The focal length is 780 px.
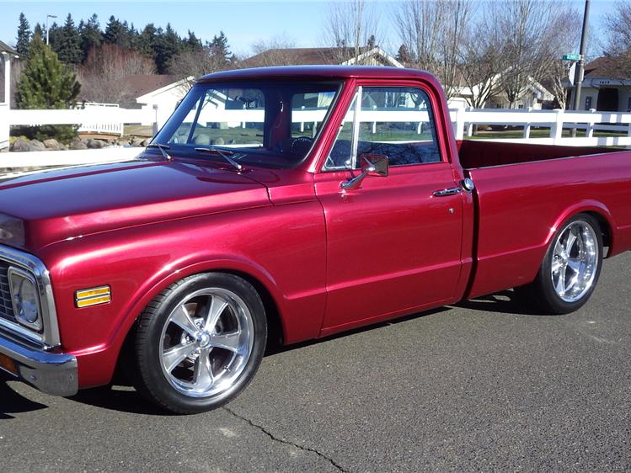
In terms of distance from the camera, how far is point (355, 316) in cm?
469

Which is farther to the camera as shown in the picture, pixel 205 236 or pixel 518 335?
pixel 518 335

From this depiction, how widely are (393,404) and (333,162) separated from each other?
143 centimetres

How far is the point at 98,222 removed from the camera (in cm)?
367

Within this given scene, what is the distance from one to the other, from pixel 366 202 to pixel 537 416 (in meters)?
1.51

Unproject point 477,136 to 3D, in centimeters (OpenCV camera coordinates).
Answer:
(634, -392, 3076)

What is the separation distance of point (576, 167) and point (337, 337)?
2.27m

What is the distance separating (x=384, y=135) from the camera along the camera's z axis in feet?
16.1

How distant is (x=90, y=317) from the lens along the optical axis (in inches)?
139

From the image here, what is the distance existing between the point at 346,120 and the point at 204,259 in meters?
1.38

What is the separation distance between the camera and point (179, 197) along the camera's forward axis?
3.99m

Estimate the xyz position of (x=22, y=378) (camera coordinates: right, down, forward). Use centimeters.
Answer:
(-136, 66, 354)

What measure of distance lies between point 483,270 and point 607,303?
71.4 inches

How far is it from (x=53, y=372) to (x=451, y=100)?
86.5 feet

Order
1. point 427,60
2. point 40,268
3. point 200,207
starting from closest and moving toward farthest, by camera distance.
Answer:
point 40,268, point 200,207, point 427,60

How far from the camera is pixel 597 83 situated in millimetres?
49846

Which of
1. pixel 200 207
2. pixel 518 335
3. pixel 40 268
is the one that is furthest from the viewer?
pixel 518 335

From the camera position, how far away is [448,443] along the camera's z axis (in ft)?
12.6

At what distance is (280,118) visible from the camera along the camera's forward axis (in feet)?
15.8

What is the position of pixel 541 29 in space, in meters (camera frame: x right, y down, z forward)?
(9.15, -8.39, 31.91)

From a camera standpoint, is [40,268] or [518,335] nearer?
[40,268]

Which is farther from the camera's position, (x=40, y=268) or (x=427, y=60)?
(x=427, y=60)

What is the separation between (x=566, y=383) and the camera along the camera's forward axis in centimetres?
468
